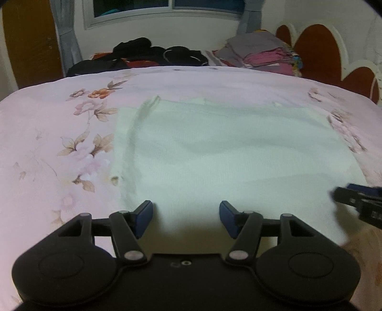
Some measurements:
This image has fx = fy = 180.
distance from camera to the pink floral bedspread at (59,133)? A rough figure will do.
It's about 25 centimetres away.
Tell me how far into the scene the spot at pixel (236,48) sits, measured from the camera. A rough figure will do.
The camera is 125 centimetres from the spot at pixel (236,48).
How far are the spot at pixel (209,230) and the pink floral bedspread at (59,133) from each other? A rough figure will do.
Straight line: 28 centimetres.
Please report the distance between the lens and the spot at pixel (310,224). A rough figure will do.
Around 16 centimetres.
